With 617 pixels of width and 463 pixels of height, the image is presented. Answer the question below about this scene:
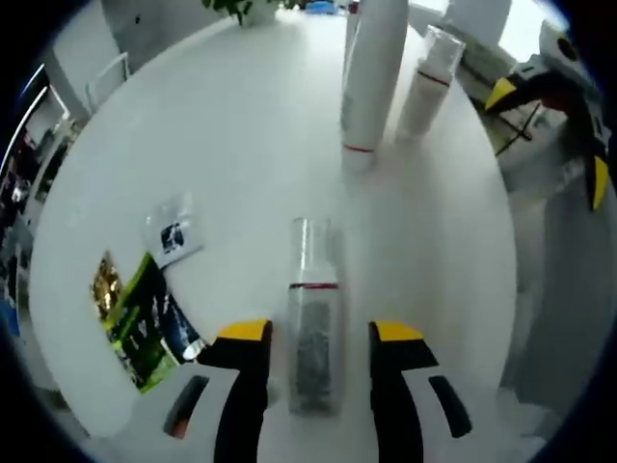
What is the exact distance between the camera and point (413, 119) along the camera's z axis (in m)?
0.146

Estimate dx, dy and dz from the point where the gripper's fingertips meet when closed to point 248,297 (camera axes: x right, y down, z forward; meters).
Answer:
(-0.043, -0.004, 0.009)

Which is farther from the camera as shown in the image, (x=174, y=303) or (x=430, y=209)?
(x=430, y=209)

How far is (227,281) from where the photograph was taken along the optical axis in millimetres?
137

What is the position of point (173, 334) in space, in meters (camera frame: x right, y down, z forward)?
(-0.109, 0.080, 0.117)

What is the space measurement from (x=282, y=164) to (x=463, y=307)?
19.7 centimetres

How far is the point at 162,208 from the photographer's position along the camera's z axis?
6.26 inches

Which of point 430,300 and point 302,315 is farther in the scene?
point 430,300

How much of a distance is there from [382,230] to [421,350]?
0.095 metres

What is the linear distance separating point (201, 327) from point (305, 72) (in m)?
0.333

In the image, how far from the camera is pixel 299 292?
10.7 cm

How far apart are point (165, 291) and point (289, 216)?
122 millimetres

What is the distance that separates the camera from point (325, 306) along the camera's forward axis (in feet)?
0.341

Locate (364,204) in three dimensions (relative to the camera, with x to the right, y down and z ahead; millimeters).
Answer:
(41, -20, 157)

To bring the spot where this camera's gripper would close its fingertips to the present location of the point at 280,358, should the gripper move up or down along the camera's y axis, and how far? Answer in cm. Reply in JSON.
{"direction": "down", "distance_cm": 3.6}

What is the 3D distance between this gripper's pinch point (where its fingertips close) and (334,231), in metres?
0.058

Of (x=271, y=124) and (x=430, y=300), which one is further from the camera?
(x=271, y=124)

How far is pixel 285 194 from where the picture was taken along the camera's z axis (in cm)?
16.1

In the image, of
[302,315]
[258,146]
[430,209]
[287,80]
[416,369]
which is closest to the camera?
[416,369]

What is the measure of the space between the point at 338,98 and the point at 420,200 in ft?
0.505

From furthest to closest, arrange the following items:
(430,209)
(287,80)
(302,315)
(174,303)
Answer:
1. (287,80)
2. (430,209)
3. (174,303)
4. (302,315)

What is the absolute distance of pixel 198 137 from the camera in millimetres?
191

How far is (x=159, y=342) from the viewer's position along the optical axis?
0.370ft

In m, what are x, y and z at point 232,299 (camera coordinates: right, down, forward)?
(-0.057, 0.049, 0.133)

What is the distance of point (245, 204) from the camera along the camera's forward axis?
0.159 m

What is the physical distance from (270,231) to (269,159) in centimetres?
6.9

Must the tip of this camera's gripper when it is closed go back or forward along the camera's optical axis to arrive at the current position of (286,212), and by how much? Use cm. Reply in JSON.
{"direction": "forward", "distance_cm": 3.1}
